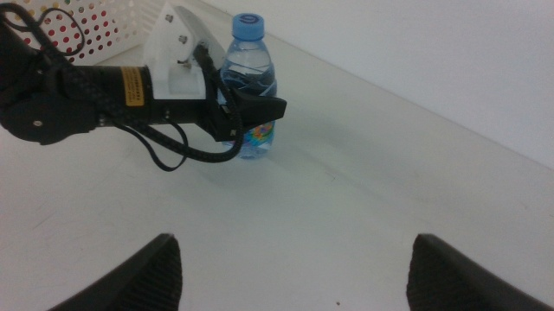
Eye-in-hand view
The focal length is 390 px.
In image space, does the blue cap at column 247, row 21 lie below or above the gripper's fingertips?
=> Above.
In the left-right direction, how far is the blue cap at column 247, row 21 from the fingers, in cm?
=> Left: 3.6cm.
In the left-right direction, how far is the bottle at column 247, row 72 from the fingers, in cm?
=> Left: 3.7cm.
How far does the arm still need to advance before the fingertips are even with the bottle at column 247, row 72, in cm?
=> 29.7cm.
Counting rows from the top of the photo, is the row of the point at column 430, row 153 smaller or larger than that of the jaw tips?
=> Smaller.
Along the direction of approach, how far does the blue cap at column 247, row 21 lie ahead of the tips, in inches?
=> 11.6in.
